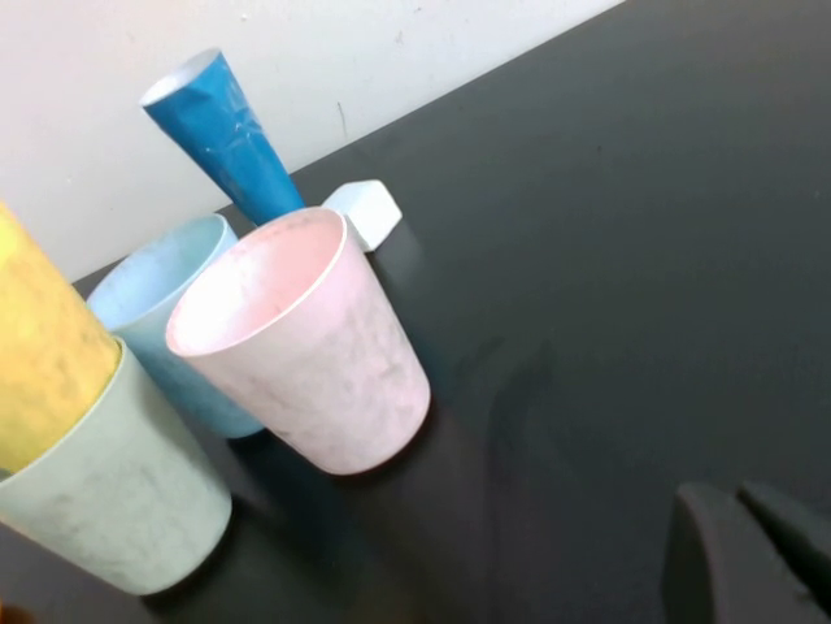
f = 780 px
If a cursor that belongs on the pink cup at [290, 324] sat on the light blue cup at [134, 299] instead, which way would it be off, left or right?
left

If the yellow cup at [59, 354] were spun around to face directly away from the pink cup at [290, 324], which side of the picture would it be facing, left or right?
left

Sorting detections by x ascending, would the light blue cup at [134, 299] come after or before an object sitting exactly at the image centre?
before

